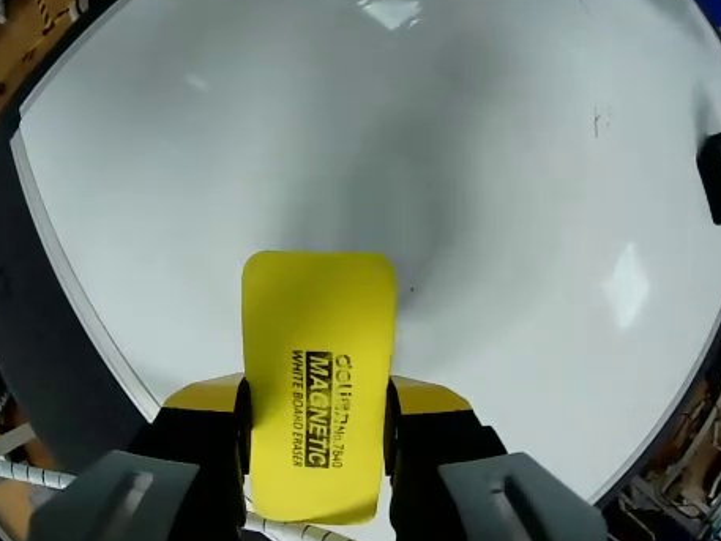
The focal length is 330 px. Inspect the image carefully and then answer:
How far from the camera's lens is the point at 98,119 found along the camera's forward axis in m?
0.15

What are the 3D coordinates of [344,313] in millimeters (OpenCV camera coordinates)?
(-4, 12, 96)

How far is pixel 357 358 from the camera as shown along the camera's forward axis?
0.10 metres

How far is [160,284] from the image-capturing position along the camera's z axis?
6.30 inches

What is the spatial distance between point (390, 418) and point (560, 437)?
0.17 metres

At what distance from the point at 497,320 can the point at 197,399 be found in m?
0.15

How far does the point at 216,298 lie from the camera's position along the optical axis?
162mm

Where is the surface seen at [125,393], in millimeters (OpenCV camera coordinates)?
(-144, 84, 162)

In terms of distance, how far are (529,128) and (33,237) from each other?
342 mm

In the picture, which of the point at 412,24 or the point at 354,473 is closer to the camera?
the point at 354,473

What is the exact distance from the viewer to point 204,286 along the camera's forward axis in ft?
0.53

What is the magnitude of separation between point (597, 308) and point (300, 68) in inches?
9.11

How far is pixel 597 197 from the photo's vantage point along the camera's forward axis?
170 mm

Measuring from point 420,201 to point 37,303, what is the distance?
27.0 cm

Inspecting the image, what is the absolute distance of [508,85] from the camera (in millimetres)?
164

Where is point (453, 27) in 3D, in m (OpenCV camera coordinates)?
(0.064, -0.147, 0.160)

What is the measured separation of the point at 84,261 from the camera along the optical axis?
0.513ft

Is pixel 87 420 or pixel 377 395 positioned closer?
pixel 377 395

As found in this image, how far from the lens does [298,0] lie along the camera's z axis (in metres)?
0.15

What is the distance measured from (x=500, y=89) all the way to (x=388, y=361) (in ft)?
0.54

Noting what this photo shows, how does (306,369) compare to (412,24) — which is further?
(412,24)
